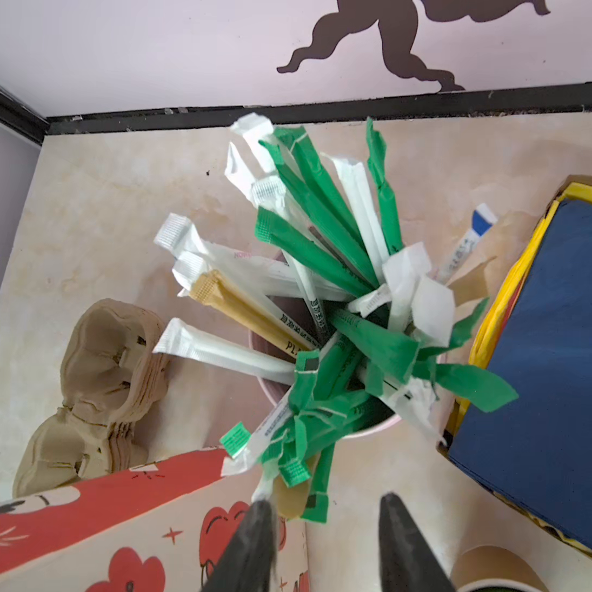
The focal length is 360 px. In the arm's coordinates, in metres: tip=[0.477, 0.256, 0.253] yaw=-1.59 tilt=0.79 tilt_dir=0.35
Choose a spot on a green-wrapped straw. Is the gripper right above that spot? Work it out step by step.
Green-wrapped straw: at (275, 231)
Spot straight below the gripper: (414, 442)
Gap right in the picture ~ -0.033 m
Gap up in the picture ~ 0.095 m
Picture right, in the arm's axes = (cos(yaw), sin(yaw)) = (cos(-1.59), sin(-1.59)) = (-0.019, -1.000)
Picture up, in the arm's axes = (-sin(yaw), cos(yaw)) = (1.000, -0.019)
Move = gap right * picture right + gap up * picture up = -0.033 * (-0.019, -1.000) + 0.095 * (1.000, -0.019) = (0.096, 0.031) m
Target = tip + move = (0.477, 0.256) + (0.096, 0.031) = (0.573, 0.287) m
Length of the move = sqrt(0.096**2 + 0.031**2) = 0.101 m
Lined up (within 0.02 m)? 0.101 >= 0.02, so no
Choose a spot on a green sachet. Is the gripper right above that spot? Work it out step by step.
Green sachet: at (351, 246)
Spot straight below the gripper: (414, 442)
Gap right in the picture ~ -0.008 m
Gap up in the picture ~ 0.101 m
Picture right, in the arm's axes = (cos(yaw), sin(yaw)) = (cos(-1.59), sin(-1.59)) = (-0.019, -1.000)
Picture up, in the arm's axes = (-sin(yaw), cos(yaw)) = (1.000, -0.019)
Move = gap right * picture right + gap up * picture up = -0.008 * (-0.019, -1.000) + 0.101 * (1.000, -0.019) = (0.101, 0.006) m
Target = tip + move = (0.477, 0.256) + (0.101, 0.006) = (0.578, 0.262) m
Length of the move = sqrt(0.101**2 + 0.006**2) = 0.101 m
Lined up (within 0.02 m)? 0.101 >= 0.02, so no
